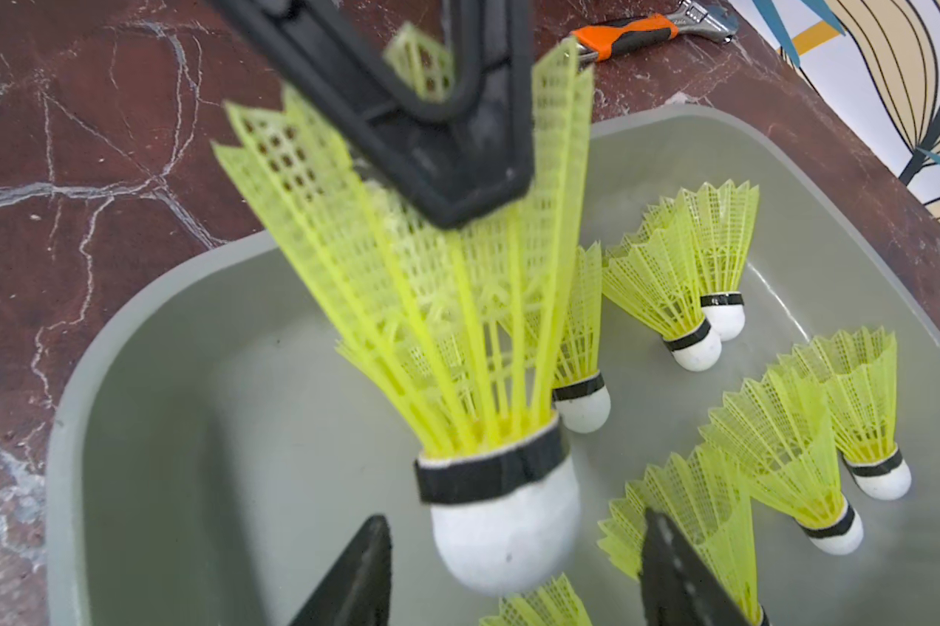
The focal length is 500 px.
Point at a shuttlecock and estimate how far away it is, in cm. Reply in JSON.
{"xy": [771, 425], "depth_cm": 26.3}
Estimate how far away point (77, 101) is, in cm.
25.3
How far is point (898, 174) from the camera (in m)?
0.462
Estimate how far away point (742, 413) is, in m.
0.267
